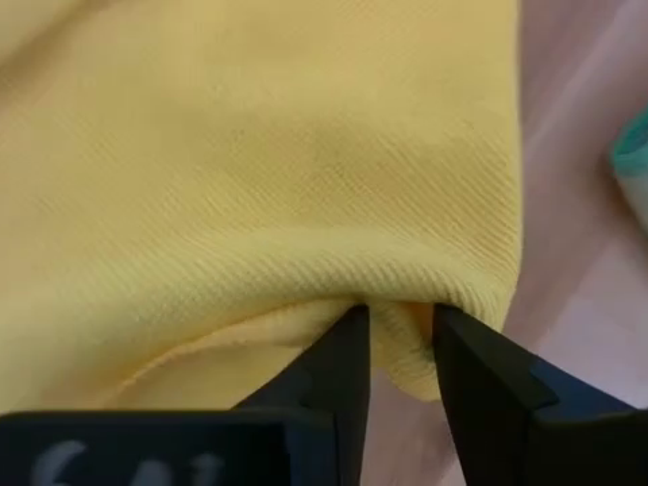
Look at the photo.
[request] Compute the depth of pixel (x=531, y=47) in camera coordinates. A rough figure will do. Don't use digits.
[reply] Thirteen centimetres.
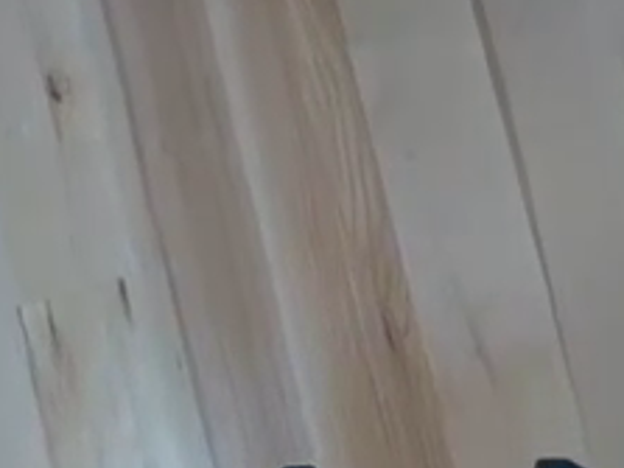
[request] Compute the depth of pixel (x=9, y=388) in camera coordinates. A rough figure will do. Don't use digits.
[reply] Thirty-one centimetres.
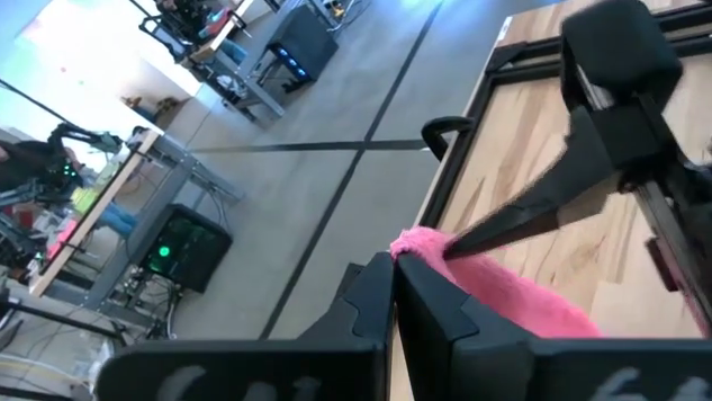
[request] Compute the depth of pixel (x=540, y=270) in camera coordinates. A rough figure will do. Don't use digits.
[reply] Forty-four centimetres.
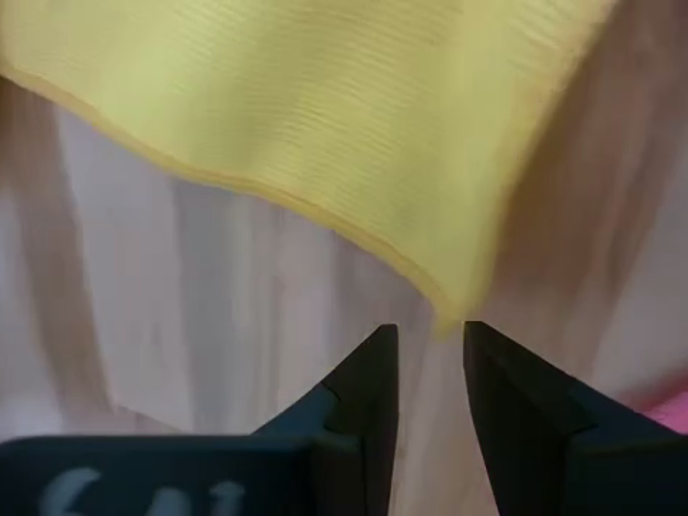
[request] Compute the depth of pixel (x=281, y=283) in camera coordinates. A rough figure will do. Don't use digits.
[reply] Fifteen centimetres.
